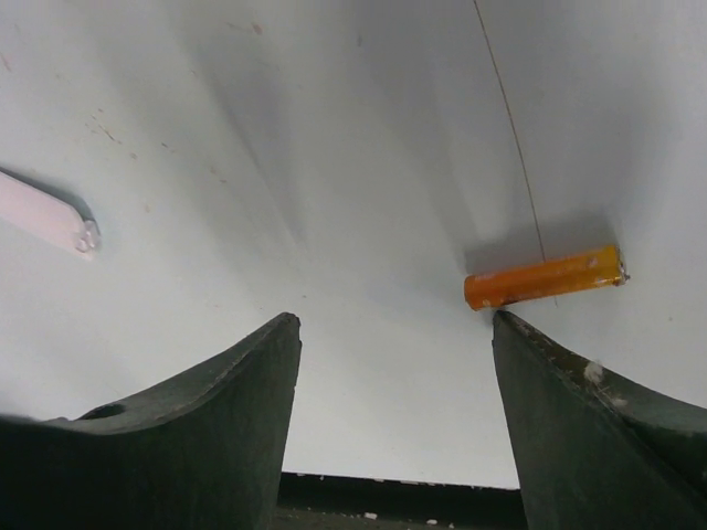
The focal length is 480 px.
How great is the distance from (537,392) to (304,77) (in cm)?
9.8

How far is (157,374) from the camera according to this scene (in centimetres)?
25.6

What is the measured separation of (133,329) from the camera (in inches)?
9.42

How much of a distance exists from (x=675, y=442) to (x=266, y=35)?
124mm

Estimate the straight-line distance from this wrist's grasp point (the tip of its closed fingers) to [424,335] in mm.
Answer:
19

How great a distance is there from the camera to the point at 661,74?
3.67 inches

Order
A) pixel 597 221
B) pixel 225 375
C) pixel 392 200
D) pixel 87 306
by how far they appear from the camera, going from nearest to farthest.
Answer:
1. pixel 225 375
2. pixel 597 221
3. pixel 392 200
4. pixel 87 306

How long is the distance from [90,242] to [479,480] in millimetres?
191

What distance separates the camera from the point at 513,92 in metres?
0.11

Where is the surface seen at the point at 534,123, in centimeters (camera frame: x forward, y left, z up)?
(10.9, -4.3, 3.4)

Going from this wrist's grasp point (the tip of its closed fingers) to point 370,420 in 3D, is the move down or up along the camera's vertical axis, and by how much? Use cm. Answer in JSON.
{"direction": "down", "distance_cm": 5.0}

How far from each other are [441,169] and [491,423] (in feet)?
0.34

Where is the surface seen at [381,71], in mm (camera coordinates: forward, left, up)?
(118, -7, 48)

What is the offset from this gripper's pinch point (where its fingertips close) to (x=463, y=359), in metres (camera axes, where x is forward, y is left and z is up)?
(0.014, -0.025, -0.015)

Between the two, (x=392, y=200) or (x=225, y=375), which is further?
(x=392, y=200)

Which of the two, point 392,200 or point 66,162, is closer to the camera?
point 392,200

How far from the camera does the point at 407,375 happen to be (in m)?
0.18

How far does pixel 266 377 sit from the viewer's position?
0.11 m

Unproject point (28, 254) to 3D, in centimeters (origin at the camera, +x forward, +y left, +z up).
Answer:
(23.7, 15.2, 0.5)

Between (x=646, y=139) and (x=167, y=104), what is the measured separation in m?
0.14

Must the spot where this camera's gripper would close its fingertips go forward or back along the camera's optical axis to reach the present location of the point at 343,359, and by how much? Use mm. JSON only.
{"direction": "forward", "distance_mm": 40}

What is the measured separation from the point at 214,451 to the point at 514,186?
3.60 inches

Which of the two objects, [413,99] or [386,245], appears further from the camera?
[386,245]

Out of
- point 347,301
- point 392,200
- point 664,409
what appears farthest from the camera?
point 347,301

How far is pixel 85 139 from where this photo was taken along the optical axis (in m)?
0.18

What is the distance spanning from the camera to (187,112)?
0.15 m

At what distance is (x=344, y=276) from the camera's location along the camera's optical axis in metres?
0.16
